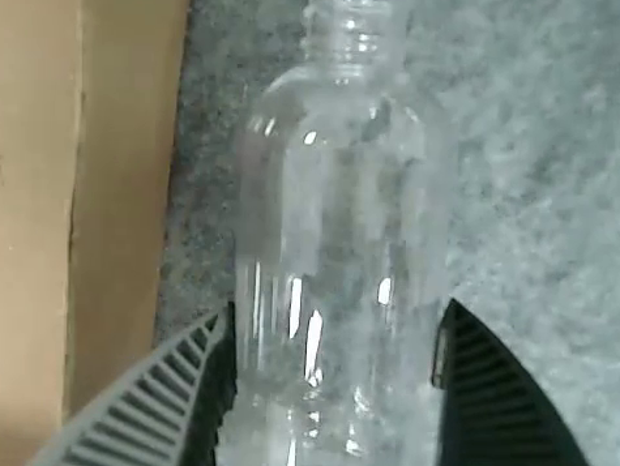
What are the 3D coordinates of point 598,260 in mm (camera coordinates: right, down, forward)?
(60, 6, 124)

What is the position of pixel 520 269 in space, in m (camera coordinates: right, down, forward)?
(0.045, 0.008, 0.126)

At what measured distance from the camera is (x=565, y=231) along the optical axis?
0.124 m

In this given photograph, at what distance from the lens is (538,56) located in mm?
121

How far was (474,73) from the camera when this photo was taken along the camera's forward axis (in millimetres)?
123

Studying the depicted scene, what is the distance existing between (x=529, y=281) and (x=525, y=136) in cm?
3.0

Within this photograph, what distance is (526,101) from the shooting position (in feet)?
0.403

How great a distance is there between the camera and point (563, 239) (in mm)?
124

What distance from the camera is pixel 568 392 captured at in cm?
13.3

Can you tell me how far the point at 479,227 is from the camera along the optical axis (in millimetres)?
125

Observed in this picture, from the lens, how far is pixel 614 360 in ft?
0.426

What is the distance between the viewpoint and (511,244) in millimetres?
125

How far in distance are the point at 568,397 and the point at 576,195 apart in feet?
0.152

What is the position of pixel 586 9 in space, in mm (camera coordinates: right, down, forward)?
(54, -44, 119)

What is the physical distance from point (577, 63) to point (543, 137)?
0.051ft
